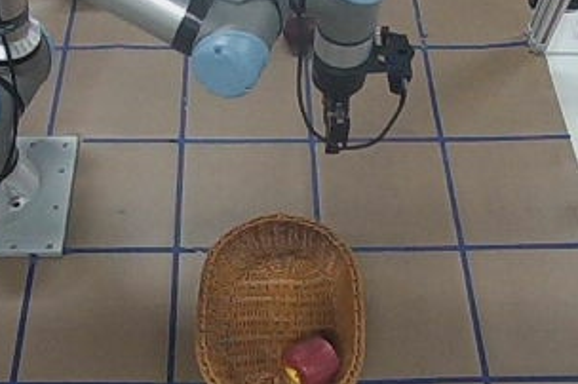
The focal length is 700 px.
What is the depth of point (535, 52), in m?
1.40
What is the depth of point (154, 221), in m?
1.21
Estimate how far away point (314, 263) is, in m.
1.15
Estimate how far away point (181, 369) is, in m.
1.08
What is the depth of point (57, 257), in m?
1.18
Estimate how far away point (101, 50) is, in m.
1.41
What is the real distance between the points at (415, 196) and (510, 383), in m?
0.36
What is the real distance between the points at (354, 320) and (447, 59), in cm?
66.3
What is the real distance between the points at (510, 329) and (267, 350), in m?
0.39
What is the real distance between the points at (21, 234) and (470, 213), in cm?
77.3
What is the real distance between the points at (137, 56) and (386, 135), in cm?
52.6
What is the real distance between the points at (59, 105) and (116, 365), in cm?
56.4
